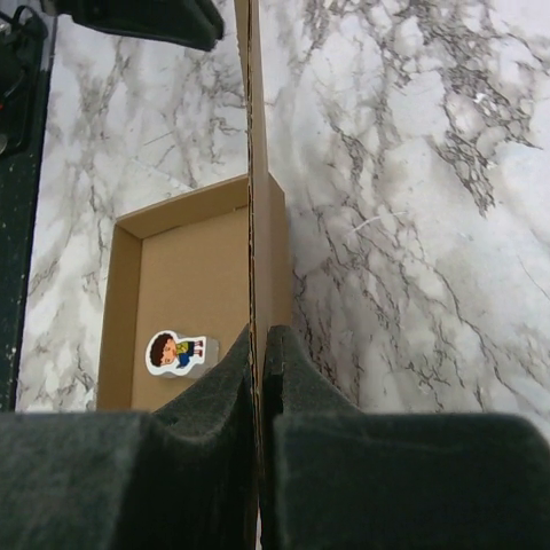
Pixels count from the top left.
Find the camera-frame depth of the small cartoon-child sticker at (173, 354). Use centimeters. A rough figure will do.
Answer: Approx. 30 cm
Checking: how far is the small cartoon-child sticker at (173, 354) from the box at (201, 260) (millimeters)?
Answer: Approx. 72 mm
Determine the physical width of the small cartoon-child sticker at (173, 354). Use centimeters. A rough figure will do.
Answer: Approx. 3 cm
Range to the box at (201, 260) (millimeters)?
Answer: Approx. 332 mm
